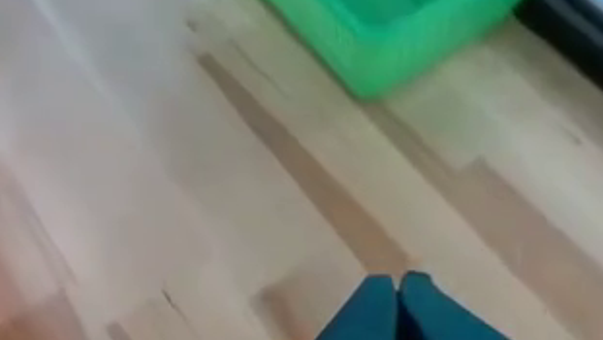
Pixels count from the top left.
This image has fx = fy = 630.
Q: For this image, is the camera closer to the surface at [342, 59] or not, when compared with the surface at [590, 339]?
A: Nope
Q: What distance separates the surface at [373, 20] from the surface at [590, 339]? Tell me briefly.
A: Best guess: 16.8 centimetres.
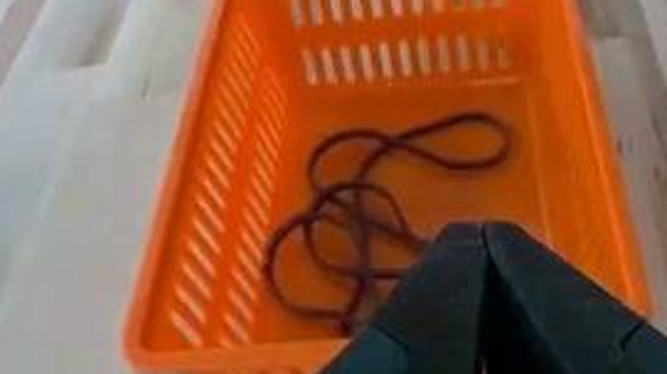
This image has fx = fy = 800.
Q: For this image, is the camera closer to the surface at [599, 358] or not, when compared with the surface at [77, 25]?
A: Yep
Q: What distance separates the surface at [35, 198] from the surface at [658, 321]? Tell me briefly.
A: Best guess: 21.5 centimetres.
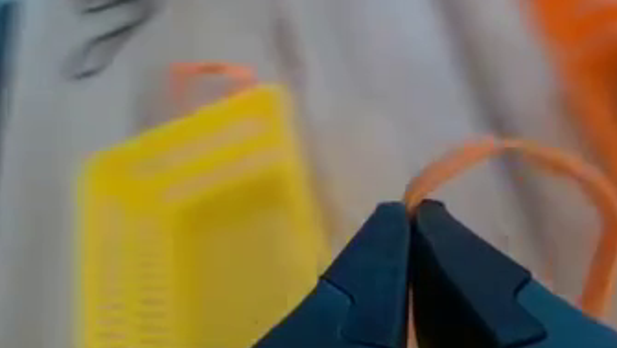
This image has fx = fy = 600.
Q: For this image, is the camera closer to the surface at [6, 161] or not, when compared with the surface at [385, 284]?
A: Nope
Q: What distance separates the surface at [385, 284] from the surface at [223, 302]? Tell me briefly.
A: Best guess: 25.0 centimetres.
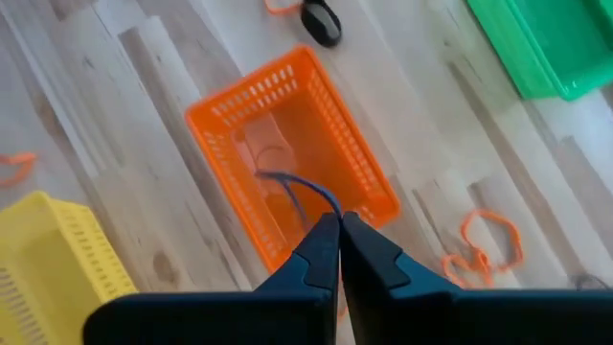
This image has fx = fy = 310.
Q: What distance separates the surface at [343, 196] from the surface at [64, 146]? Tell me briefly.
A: Best guess: 27.1 centimetres.
